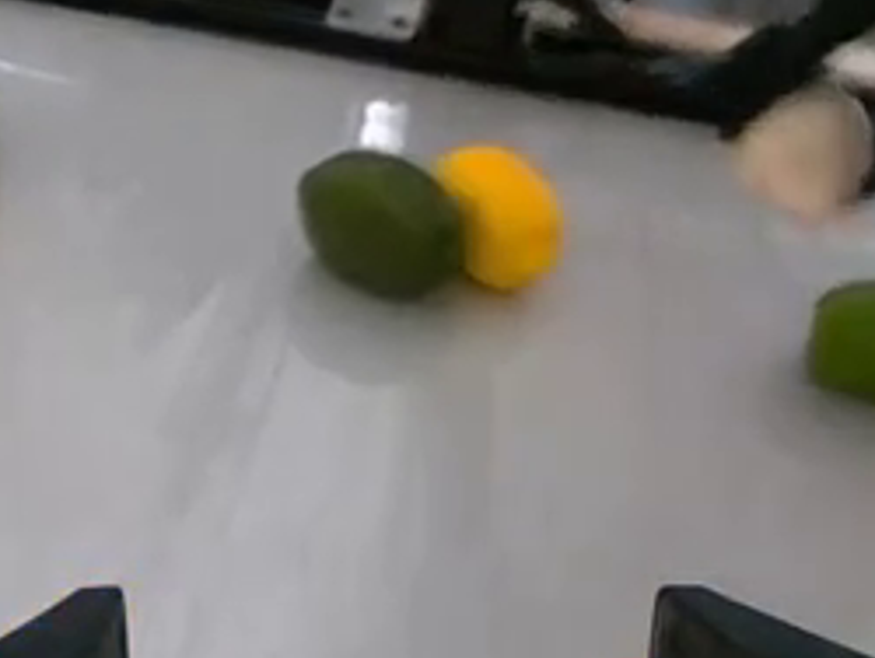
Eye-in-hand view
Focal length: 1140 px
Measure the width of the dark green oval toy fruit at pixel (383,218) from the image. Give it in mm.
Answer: Maybe 63mm.
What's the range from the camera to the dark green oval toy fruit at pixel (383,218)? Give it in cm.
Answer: Maybe 44.3cm.
